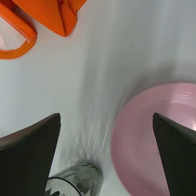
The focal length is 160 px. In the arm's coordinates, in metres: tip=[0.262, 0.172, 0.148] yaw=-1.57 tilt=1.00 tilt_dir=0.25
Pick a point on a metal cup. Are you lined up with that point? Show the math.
Metal cup: at (76, 179)
Spot straight below the gripper: (132, 113)
Offset right in the picture ~ -0.069 m
Offset up in the picture ~ -0.092 m
Picture right, in the arm's axes = (cos(yaw), sin(yaw)) = (cos(-1.57), sin(-1.57)) = (0.001, -1.000)
Picture up, in the arm's axes = (-sin(yaw), cos(yaw)) = (1.000, 0.001)
Move = offset right * picture right + offset up * picture up = -0.069 * (0.001, -1.000) + (-0.092) * (1.000, 0.001) = (-0.092, 0.069) m
New position = tip + move = (0.262, 0.172) + (-0.092, 0.069) = (0.170, 0.241) m
Distance to move = sqrt((-0.092)**2 + 0.069**2) = 0.115 m
Lined up (within 0.02 m)? 0.115 >= 0.02, so no
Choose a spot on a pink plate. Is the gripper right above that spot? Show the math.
Pink plate: at (141, 137)
Spot straight below the gripper: (132, 113)
Offset right in the picture ~ 0.011 m
Offset up in the picture ~ -0.038 m
Picture right, in the arm's axes = (cos(yaw), sin(yaw)) = (cos(-1.57), sin(-1.57)) = (0.001, -1.000)
Picture up, in the arm's axes = (-sin(yaw), cos(yaw)) = (1.000, 0.001)
Move = offset right * picture right + offset up * picture up = 0.011 * (0.001, -1.000) + (-0.038) * (1.000, 0.001) = (-0.038, -0.011) m
New position = tip + move = (0.262, 0.172) + (-0.038, -0.011) = (0.224, 0.161) m
Distance to move = sqrt((-0.038)**2 + (-0.011)**2) = 0.040 m
Lined up (within 0.02 m)? 0.040 >= 0.02, so no
